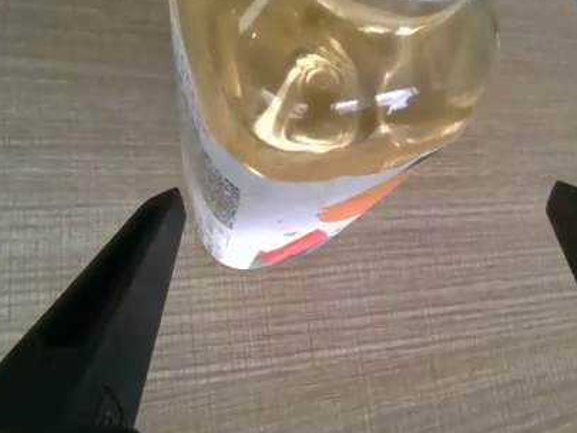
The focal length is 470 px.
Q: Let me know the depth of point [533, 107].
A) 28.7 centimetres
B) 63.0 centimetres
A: A)
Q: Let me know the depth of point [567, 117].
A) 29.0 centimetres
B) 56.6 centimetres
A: A)
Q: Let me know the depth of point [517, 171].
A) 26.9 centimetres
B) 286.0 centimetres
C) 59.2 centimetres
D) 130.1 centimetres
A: A)
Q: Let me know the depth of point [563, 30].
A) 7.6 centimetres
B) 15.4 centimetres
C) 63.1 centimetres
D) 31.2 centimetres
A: D)
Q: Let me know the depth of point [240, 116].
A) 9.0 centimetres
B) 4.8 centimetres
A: A)
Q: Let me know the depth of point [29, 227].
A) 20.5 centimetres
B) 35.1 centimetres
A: A)
